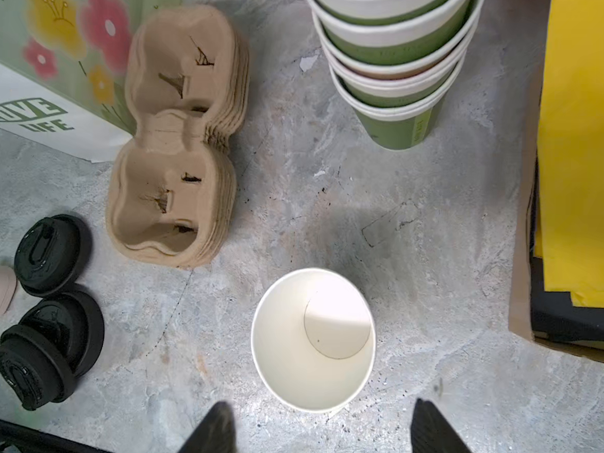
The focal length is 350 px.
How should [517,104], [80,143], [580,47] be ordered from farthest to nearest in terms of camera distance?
[80,143] → [517,104] → [580,47]

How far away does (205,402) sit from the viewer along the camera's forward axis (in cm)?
34.9

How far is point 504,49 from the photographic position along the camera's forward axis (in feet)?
0.995

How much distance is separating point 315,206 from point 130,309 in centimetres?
22.9

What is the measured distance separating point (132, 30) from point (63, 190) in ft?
0.684

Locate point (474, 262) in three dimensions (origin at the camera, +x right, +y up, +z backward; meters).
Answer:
(0.148, -0.029, -0.291)

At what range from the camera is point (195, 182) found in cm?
34.0

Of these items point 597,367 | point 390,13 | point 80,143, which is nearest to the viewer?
point 390,13

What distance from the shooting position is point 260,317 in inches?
9.90

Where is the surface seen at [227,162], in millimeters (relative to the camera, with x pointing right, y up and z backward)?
(-65, 54, -315)

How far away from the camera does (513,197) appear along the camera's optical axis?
0.288 m

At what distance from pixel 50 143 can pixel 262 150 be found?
20.8 cm

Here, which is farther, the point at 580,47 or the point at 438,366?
the point at 438,366

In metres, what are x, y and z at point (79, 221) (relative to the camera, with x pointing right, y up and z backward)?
(-0.255, 0.006, -0.417)

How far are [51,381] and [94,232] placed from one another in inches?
5.85

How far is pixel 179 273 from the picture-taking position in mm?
376

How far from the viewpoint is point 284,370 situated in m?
0.262

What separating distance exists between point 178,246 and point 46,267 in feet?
0.615

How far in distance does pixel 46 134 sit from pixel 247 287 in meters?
0.227

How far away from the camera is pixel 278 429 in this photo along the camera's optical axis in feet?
1.064

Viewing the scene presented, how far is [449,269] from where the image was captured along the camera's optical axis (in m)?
0.296

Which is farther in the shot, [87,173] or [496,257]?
[87,173]

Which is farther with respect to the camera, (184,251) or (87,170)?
(87,170)
